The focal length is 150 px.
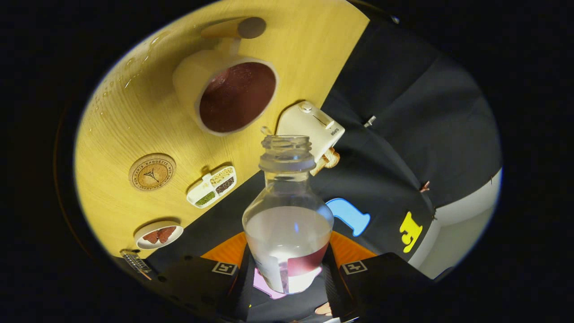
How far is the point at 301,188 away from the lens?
0.294 feet

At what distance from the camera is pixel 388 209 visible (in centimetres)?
75.9

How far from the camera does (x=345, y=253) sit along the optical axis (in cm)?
8.2

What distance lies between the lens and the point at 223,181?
38.1 cm

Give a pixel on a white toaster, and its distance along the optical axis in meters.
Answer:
(311, 127), 0.349 meters

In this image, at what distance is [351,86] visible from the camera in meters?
0.832

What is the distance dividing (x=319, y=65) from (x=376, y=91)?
73.6cm

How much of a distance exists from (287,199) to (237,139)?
29.5 cm

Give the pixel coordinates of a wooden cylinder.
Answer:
(236, 28)

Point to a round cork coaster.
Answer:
[152, 171]

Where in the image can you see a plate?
(158, 234)

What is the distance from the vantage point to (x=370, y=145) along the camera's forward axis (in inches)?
36.80

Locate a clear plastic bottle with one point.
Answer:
[287,215]

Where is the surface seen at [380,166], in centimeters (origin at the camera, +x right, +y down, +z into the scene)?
(62.6, -0.9, 88.4)

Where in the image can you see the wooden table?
[134,134]

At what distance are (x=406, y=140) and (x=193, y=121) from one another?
124.1 cm

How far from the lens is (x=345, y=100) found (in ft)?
3.165

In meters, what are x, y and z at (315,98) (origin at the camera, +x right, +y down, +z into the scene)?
(0.093, -0.289, 0.482)

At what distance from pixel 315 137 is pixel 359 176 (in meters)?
0.597

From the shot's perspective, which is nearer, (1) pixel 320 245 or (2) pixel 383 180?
(1) pixel 320 245

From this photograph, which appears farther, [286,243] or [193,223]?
[193,223]

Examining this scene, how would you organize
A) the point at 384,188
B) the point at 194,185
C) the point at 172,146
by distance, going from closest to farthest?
the point at 172,146 → the point at 194,185 → the point at 384,188

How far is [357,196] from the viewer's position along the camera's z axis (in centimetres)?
75.0
